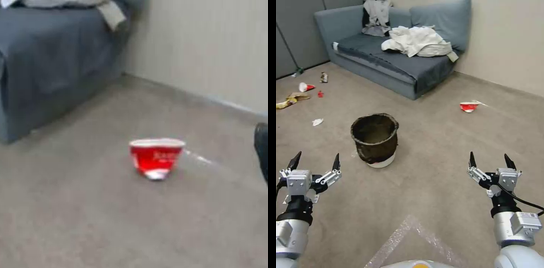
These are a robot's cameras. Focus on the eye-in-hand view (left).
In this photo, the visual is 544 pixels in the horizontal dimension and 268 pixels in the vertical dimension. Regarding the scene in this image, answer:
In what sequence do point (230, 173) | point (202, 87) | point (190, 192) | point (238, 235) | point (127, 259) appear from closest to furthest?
point (127, 259), point (238, 235), point (190, 192), point (230, 173), point (202, 87)

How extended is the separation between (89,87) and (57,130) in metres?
0.270

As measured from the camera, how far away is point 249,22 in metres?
1.391

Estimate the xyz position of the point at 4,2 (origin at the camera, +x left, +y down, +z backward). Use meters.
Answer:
(0.474, -0.359, -1.218)

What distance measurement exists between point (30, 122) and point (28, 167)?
0.609 ft

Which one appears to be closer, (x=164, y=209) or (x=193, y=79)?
(x=164, y=209)

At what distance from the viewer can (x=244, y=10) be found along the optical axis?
138.9 centimetres

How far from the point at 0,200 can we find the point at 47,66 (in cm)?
37.6

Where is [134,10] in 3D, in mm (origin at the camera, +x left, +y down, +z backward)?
(3, -402, -1528)

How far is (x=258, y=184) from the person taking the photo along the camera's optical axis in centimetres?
104.5

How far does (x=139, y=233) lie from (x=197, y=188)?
23.9 cm

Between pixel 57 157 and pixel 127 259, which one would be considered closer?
pixel 127 259

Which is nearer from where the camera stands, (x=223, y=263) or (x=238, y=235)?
(x=223, y=263)

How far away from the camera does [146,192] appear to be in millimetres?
965

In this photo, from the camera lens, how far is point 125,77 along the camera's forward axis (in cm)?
166.2

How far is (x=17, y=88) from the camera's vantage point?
3.250ft

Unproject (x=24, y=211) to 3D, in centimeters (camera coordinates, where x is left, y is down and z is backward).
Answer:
(27.6, 14.9, -84.5)

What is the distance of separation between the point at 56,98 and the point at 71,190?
15.46 inches

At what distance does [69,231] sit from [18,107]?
370 millimetres

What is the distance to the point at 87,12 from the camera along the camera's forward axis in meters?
1.285

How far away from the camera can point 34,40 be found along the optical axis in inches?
40.62

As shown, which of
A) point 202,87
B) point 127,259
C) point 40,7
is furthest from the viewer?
point 202,87

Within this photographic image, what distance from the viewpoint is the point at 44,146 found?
110.2cm
